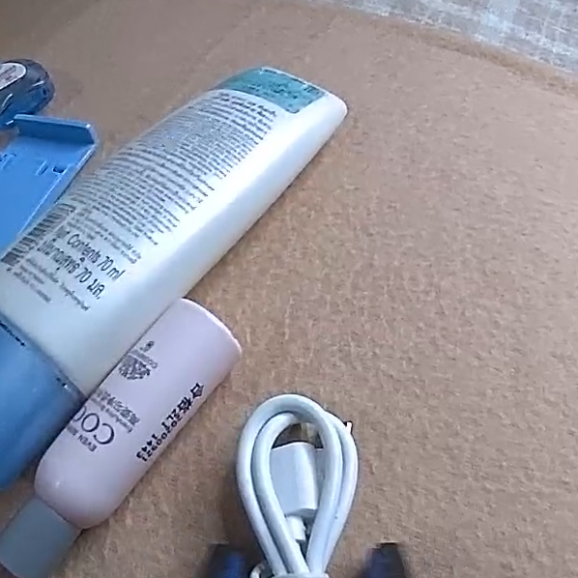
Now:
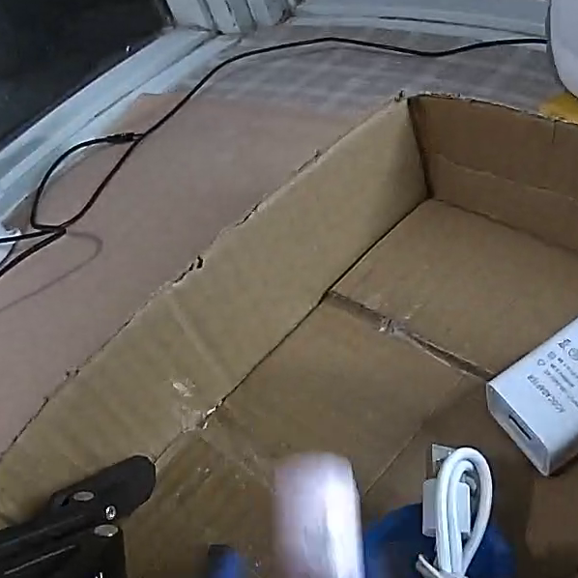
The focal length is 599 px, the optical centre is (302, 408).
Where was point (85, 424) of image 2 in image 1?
out of view
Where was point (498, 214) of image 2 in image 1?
out of view
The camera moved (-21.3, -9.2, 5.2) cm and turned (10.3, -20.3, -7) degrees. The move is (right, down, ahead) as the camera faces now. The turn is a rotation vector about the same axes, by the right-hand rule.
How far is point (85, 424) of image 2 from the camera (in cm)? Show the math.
Same point in image 1: out of view, so can't triangulate
Estimated depth ≈ 20.9 cm
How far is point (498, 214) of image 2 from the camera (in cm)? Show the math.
Same point in image 1: out of view, so can't triangulate
Estimated depth ≈ 26.3 cm
